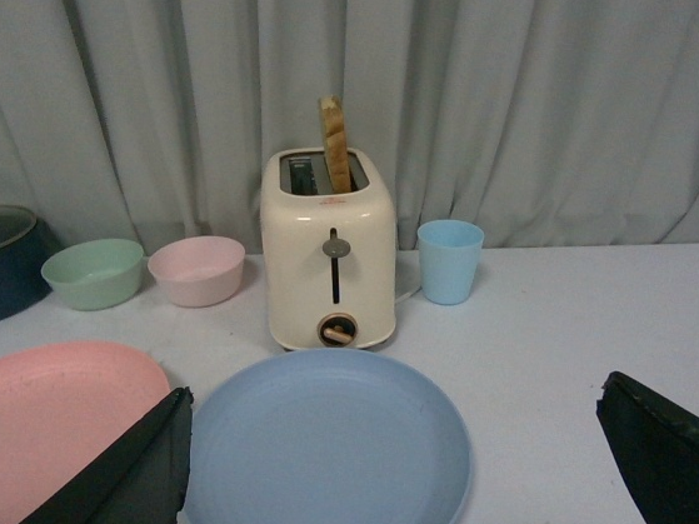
How much more distant than the blue plate at (321, 467) is pixel (105, 185)? Use mm. Just the number.

246

what is distance of pixel (206, 129) to the camera
Use mm. Just the number.

592

Would you say the pink plate at (34, 423) sits under 700 millimeters away from the camera? Answer yes or no.

Yes.

